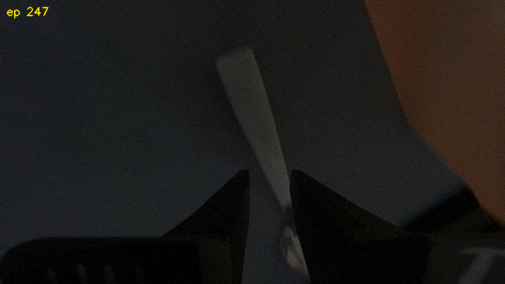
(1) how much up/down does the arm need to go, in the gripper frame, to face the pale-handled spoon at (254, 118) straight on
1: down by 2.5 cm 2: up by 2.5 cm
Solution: 2
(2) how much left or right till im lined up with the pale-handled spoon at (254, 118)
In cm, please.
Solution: left by 0.9 cm
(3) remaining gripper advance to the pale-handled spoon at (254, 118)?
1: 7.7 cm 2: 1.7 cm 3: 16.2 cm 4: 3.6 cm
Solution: 2
